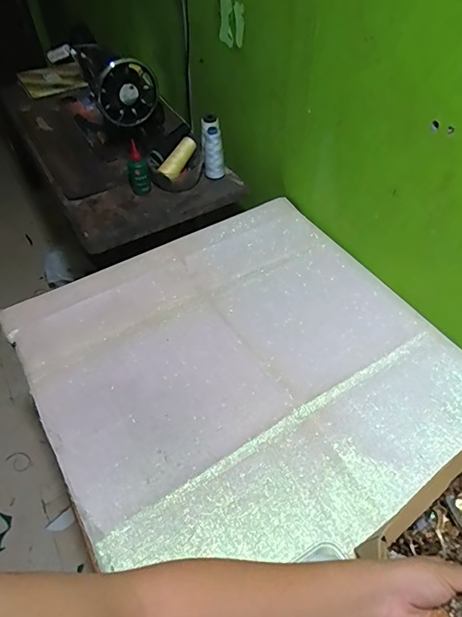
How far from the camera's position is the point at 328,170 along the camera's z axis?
810mm

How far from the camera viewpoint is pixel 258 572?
350 mm

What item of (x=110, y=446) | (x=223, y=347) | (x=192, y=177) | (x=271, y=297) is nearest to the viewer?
(x=110, y=446)

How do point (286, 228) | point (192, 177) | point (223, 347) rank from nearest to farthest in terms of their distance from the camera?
point (223, 347) → point (286, 228) → point (192, 177)

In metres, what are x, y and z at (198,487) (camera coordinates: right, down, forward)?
(-0.042, 0.232, 0.559)

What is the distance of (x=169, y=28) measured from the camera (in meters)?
1.292

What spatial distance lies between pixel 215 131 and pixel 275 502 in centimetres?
77.0

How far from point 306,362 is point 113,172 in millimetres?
704

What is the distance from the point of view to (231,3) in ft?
2.878

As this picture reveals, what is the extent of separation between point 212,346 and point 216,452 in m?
0.181

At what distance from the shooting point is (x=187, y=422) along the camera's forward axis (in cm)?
61.8

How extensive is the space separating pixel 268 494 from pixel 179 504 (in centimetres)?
11.5

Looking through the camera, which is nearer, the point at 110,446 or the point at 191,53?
the point at 110,446

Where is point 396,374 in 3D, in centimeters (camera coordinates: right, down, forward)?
(25.3, 10.0, 65.7)

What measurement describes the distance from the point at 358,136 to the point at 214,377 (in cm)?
45.7

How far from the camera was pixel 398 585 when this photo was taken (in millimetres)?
363

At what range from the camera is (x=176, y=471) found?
0.573 meters

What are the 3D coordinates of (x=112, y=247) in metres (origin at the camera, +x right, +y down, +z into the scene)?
(-0.253, -0.130, 0.917)

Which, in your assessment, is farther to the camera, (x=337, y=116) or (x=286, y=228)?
(x=286, y=228)

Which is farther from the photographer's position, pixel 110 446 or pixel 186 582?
pixel 110 446

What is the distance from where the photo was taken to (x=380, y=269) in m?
0.799

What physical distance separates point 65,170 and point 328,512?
1010mm

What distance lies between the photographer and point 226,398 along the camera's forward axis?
641 millimetres
